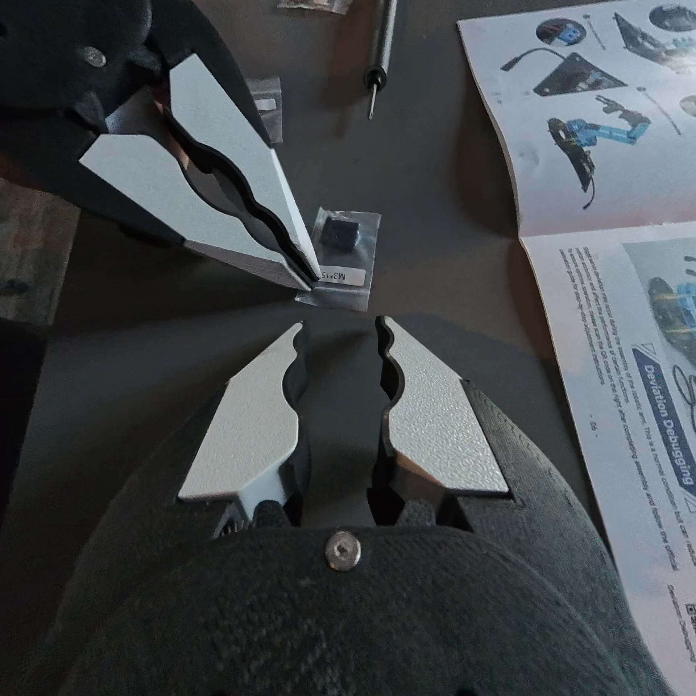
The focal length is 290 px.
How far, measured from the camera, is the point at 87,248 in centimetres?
18.9

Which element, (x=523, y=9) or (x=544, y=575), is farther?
(x=523, y=9)

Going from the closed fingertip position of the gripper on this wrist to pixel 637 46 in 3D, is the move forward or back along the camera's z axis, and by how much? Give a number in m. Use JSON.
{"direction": "forward", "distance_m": 0.053}

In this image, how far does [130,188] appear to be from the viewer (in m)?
0.114

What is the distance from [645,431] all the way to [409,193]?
17.4 cm

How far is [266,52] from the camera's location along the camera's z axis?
237 millimetres

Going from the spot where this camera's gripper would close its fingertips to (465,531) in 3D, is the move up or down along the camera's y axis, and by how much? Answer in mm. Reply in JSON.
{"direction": "down", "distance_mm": 49}

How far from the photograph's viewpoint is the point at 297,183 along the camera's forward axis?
0.193 meters

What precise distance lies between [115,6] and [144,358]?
5.59 inches

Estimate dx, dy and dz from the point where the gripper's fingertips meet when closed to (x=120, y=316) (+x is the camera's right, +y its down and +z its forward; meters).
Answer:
(-0.132, -0.005, 0.018)

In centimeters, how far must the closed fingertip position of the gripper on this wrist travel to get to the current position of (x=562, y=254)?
12.6

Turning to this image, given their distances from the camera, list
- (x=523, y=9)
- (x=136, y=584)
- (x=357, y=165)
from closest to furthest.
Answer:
(x=136, y=584) < (x=357, y=165) < (x=523, y=9)

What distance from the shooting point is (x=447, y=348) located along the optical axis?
0.152m

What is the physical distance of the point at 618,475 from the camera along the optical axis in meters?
0.128

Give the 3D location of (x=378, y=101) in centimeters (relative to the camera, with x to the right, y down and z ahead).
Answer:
(2.2, -17.9, 21.2)

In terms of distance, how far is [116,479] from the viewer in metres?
0.143

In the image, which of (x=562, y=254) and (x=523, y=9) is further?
(x=523, y=9)

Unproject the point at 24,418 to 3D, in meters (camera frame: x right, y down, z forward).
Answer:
(-0.185, 0.040, 0.167)

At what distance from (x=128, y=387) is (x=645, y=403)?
0.845 feet

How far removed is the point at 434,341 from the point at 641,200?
5.63 inches

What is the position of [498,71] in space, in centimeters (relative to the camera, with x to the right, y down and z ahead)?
(10.8, -19.8, 21.0)

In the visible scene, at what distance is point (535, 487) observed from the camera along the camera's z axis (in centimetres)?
6.4

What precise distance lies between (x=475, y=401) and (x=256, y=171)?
133mm

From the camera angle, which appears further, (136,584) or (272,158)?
(272,158)

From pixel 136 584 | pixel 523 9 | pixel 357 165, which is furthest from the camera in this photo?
pixel 523 9

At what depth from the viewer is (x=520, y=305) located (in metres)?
0.157

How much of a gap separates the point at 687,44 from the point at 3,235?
2.596m
